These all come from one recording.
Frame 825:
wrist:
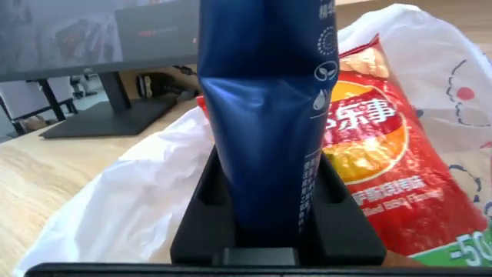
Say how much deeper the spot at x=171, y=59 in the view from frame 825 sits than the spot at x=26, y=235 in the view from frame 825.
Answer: about 19.0 centimeters
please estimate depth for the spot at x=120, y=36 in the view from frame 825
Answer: about 46.0 centimeters
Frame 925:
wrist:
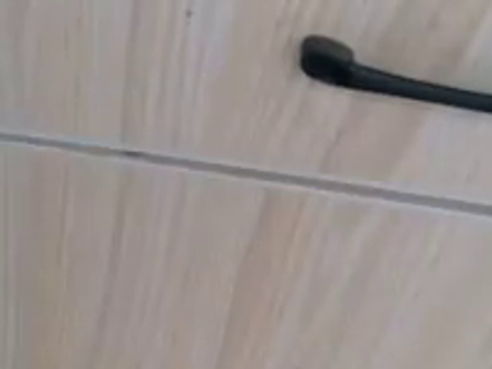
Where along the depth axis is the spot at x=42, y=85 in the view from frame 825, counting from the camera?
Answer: about 84.4 centimeters
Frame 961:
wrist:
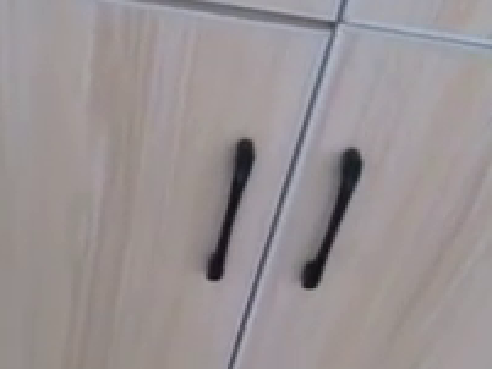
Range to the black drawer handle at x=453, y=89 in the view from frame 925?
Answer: about 34.9 centimeters
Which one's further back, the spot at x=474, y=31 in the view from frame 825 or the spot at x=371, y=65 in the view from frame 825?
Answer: the spot at x=474, y=31 in the view from frame 825
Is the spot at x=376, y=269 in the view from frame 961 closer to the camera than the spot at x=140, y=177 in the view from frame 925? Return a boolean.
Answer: false
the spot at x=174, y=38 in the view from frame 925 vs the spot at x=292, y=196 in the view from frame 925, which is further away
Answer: the spot at x=292, y=196 in the view from frame 925
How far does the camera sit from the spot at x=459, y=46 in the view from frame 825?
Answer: about 17.2 centimeters
